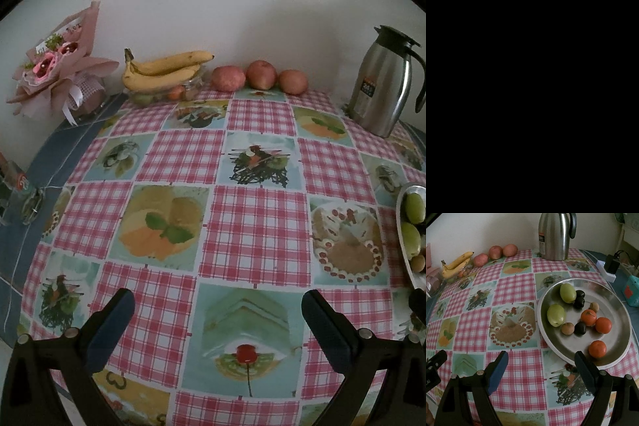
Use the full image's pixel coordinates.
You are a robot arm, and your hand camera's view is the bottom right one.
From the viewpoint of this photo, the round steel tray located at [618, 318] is 190 millimetres away.
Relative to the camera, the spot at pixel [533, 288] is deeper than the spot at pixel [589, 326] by 77 millimetres.
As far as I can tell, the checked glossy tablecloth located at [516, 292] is 278 millimetres from the camera.
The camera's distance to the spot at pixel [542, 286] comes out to 276 millimetres.
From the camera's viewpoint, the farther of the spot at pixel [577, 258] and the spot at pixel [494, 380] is the spot at pixel [577, 258].
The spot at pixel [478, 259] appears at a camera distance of 378 millimetres.
